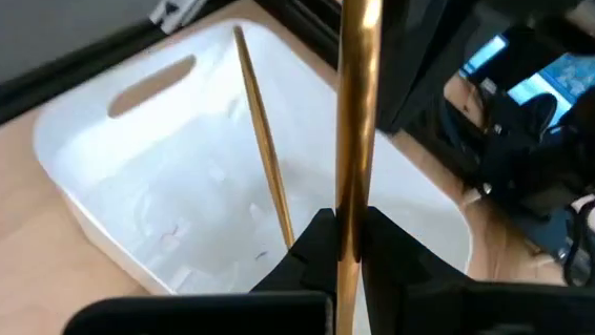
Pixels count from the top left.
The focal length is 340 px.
Q1. Depth ordering question: the point at 331,200 in front of the point at 382,105 relative to the camera? Answer yes or no.
A1. no

Q2. Depth ordering question: the point at 69,299 in front of the point at 481,43 relative to the camera? Answer yes or no.
A2. no

Q3. Depth ordering question: the point at 580,187 in front of the point at 385,153 relative to the camera? Answer yes or no.
A3. no

